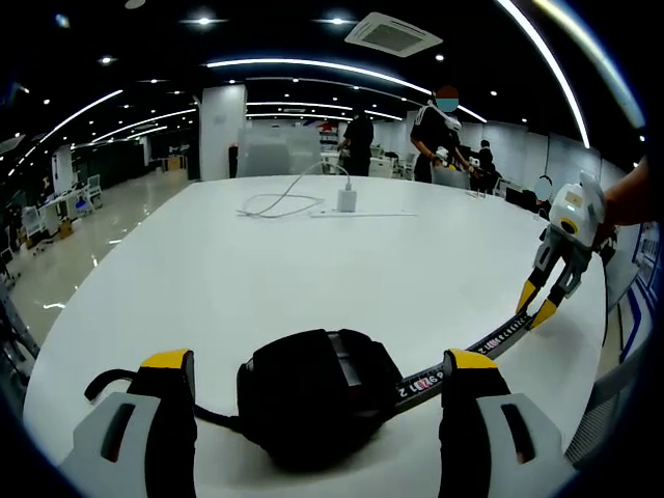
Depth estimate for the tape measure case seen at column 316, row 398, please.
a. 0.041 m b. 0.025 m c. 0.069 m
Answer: c
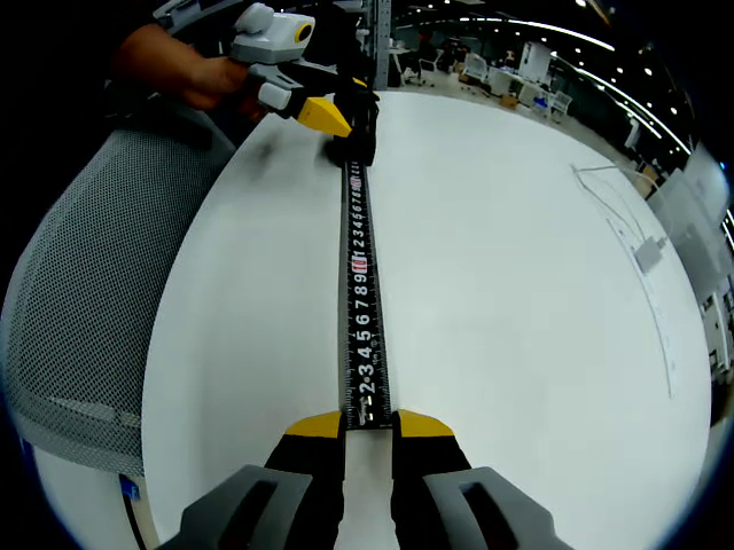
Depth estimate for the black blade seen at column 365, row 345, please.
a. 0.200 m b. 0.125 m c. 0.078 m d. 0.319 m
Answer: b
